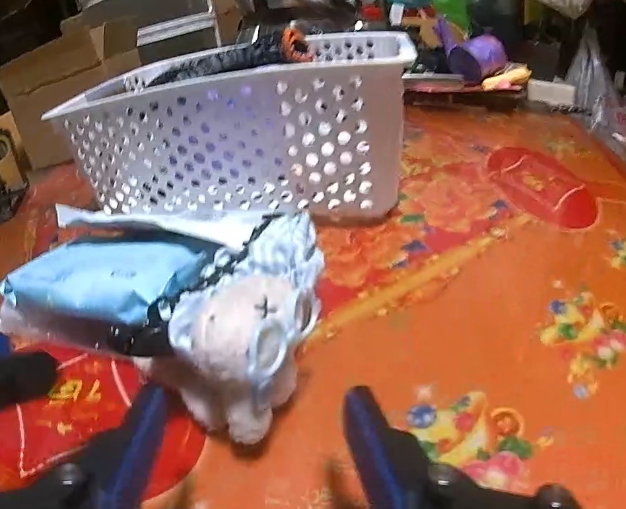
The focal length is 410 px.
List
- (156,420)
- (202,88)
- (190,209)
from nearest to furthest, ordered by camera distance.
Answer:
(156,420) < (202,88) < (190,209)

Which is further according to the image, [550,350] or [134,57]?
[134,57]

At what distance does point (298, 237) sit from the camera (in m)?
0.202

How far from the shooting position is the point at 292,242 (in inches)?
7.79

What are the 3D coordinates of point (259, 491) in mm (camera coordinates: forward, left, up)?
(149, 20, -100)

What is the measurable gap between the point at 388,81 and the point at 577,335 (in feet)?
0.610

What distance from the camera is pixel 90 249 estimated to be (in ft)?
0.765

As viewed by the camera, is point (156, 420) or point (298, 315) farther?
point (298, 315)

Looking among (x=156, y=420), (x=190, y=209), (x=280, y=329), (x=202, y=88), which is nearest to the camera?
(x=156, y=420)

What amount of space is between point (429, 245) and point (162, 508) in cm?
23.2

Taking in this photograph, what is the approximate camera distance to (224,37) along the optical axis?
96.3 cm

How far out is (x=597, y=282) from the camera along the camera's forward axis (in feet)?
0.755

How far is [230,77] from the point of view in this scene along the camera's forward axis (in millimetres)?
233

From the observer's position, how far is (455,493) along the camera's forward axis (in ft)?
0.235

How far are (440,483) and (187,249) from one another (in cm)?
18.9

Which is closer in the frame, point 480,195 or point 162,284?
point 162,284

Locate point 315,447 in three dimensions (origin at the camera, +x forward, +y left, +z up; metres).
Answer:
(0.166, -0.003, -0.085)

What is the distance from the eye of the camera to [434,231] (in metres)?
0.293

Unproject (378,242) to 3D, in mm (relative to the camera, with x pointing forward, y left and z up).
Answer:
(287, -46, 9)

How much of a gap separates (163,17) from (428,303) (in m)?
0.625

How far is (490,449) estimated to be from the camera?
0.154 m

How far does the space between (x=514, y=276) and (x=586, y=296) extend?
0.054 meters

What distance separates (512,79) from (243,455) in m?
0.619
